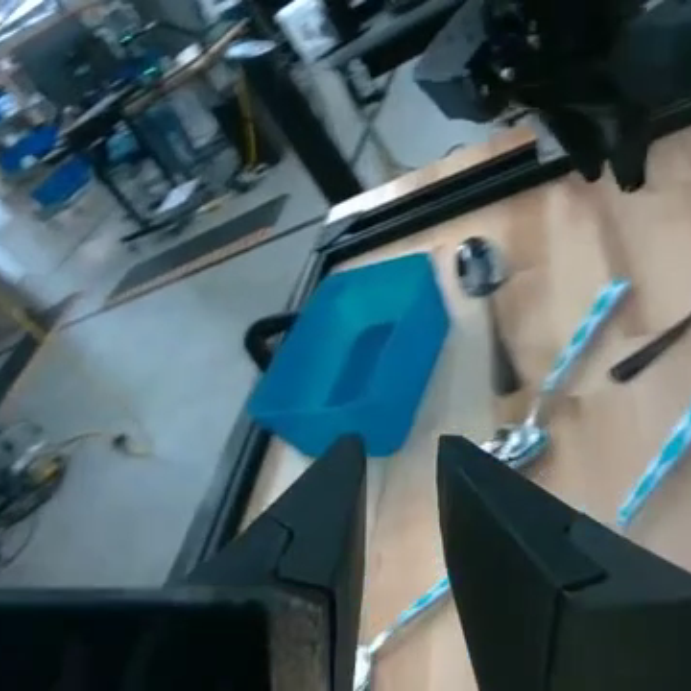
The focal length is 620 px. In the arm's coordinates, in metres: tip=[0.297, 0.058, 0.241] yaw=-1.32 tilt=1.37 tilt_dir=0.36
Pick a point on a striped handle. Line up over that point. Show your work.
Striped handle: pixel (615, 288)
Going straight down, the gripper lands: below the image
Offset right in the image ≈ 0.102 m
Offset up in the image ≈ 0.346 m
Image right, in the arm's axes = (cos(yaw), sin(yaw)) = (cos(-1.32), sin(-1.32)) = (0.248, -0.969)
Image up, in the arm's axes = (-sin(yaw), cos(yaw)) = (0.969, 0.248)
Move = offset right × image right + offset up × image up = 0.102 × (0.248, -0.969) + 0.346 × (0.969, 0.248) = (0.361, -0.013) m
Goal = tip + move = (0.297, 0.058) + (0.361, -0.013) = (0.658, 0.045) m
Distance to move = √(0.361² + (-0.013)²) = 0.361 m
Already lined up (within 0.02 m)? 0.361 ≥ 0.02, so no
